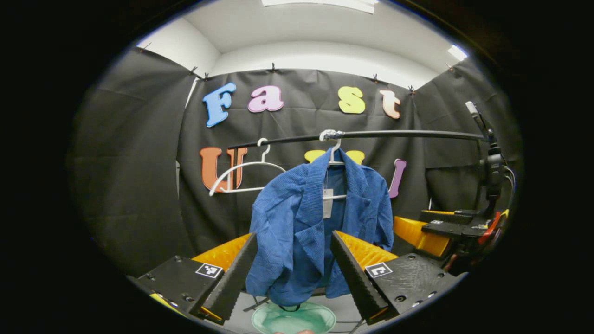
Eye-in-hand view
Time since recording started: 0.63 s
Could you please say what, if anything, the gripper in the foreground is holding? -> Nothing clearly in its grip
Along the viewing direction, how far away is the spot at 190,222? In mm, please. Return JSON. -> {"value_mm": 722}
In this picture, how far from the camera is the spot at 312,109? In mm, please. Return JSON. -> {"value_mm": 790}
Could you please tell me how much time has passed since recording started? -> It has been 0.63 s since recording started.
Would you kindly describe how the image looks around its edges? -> The edges are dark, with a rounded fisheye view in the middle.
how far behind the blue jacket at 306,222, depth-wise, is the spot at 205,133? In mm, please. Return JSON. -> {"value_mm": 473}
How much larger is the depth of the black rail at 395,134 than that of the spot at 211,261? In mm, please. Return JSON. -> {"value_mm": 179}
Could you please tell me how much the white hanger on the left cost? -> Sorry, I can't tell the hanger's price from a photo.
